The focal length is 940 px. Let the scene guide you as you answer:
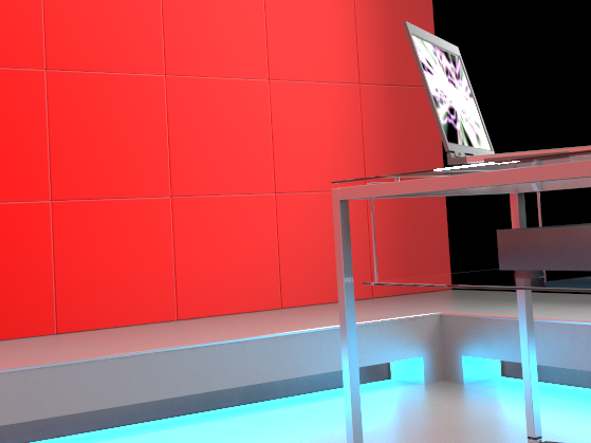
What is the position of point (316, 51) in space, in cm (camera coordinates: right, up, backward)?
(10, 78, -423)

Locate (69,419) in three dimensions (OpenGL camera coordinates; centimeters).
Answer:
(-70, -61, -293)

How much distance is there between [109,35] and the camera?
3.68m

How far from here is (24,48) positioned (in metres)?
3.49

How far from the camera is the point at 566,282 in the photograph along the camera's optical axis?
1.59 m

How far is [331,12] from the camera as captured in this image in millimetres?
4287

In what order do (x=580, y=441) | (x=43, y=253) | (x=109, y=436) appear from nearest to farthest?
(x=580, y=441) < (x=109, y=436) < (x=43, y=253)

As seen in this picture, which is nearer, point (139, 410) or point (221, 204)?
point (139, 410)

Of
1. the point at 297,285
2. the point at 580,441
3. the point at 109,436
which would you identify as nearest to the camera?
the point at 580,441

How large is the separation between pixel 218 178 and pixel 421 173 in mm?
2250

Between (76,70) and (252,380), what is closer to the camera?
(252,380)

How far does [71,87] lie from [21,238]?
2.00ft

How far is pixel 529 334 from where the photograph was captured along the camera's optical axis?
224 centimetres

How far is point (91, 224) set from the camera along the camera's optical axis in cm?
362

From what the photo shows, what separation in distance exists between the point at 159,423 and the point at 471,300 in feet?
5.00

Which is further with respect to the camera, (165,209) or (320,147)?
(320,147)

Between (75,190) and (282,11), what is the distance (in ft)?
4.15

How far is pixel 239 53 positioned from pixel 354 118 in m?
0.66

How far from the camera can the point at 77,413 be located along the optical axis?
116 inches

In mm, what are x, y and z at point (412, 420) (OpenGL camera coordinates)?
(353, -596, -2864)

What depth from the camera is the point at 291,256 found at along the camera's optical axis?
4118 mm

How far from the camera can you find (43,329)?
11.5ft

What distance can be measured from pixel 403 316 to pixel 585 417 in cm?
83
